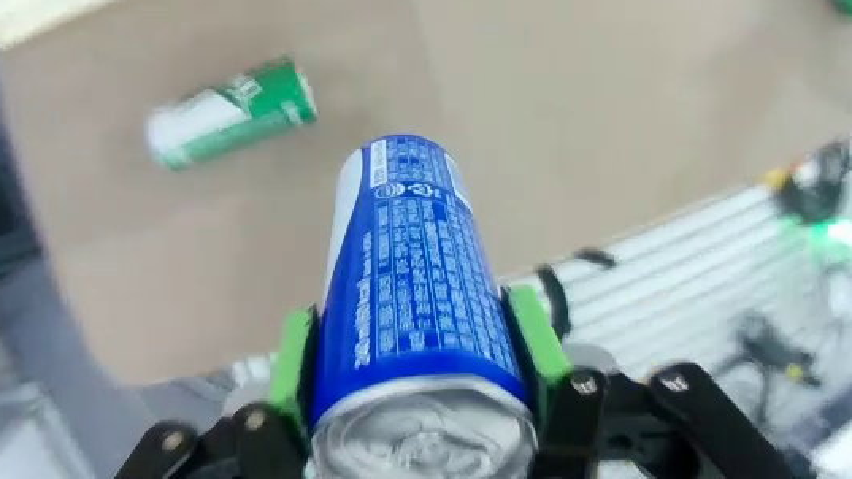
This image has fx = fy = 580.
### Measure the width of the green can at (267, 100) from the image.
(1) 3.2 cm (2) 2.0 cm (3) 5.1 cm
(3)

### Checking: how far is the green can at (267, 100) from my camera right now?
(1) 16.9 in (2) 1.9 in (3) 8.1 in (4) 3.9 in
(1)

